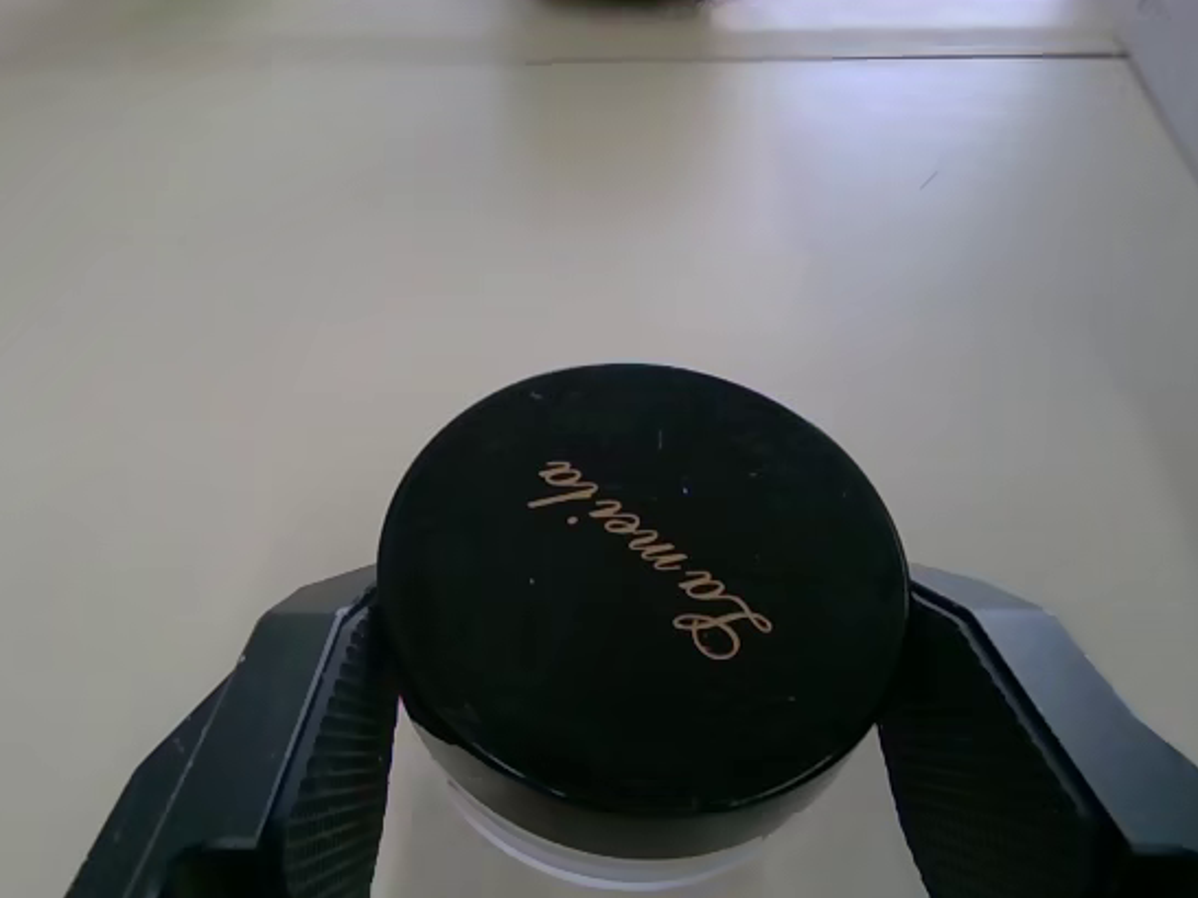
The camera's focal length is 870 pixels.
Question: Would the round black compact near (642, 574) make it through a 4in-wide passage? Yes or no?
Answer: yes

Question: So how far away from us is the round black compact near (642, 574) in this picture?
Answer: Roughly 3.1in.

